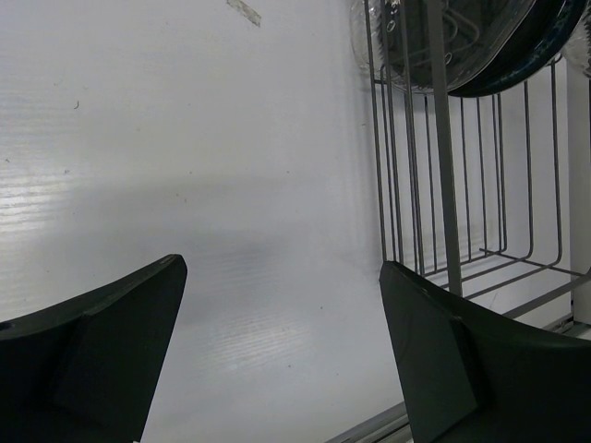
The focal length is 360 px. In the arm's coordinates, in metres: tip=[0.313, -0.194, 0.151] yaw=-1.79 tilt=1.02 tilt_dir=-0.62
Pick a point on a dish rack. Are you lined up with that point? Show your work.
Dish rack: at (452, 225)
Spot straight below the gripper: (186, 249)
Gap right in the picture: about 0.151 m
Gap up in the picture: about 0.019 m
Picture right, in the arm's axes = (cos(yaw), sin(yaw)) = (cos(-1.79), sin(-1.79)) = (-0.217, -0.976)
Picture up, in the arm's axes = (-sin(yaw), cos(yaw)) = (0.976, -0.217)
Move = gap right * picture right + gap up * picture up = 0.151 * (-0.217, -0.976) + 0.019 * (0.976, -0.217) = (-0.014, -0.151) m
Target = tip + move = (0.313, -0.194) + (-0.014, -0.151) = (0.299, -0.345) m
Length of the move = sqrt((-0.014)^2 + (-0.151)^2) = 0.152 m
Lined up (within 0.02 m)? 0.152 >= 0.02, so no
